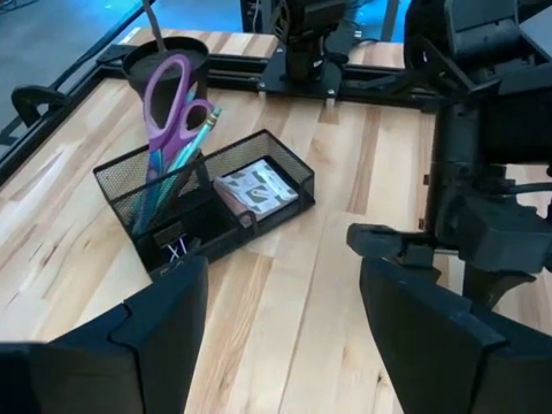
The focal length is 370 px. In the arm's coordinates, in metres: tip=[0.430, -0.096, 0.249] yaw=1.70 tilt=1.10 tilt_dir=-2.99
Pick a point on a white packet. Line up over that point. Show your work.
White packet: pixel (258, 189)
Where the gripper would land: below the image
Gap right in the image: about -0.015 m
Gap up in the image: about 0.265 m
Image right, in the arm's axes = (cos(yaw), sin(yaw)) = (cos(1.70), sin(1.70)) = (-0.129, 0.992)
Image up, in the arm's axes = (-sin(yaw), cos(yaw)) = (-0.992, -0.129)
Move = gap right * image right + gap up * image up = -0.015 * (-0.129, 0.992) + 0.265 * (-0.992, -0.129) = (-0.261, -0.049) m
Target = tip + move = (0.430, -0.096) + (-0.261, -0.049) = (0.169, -0.145) m
Distance to move = sqrt((-0.261)^2 + (-0.049)^2) = 0.266 m
Already lined up (within 0.02 m)? 0.266 >= 0.02, so no
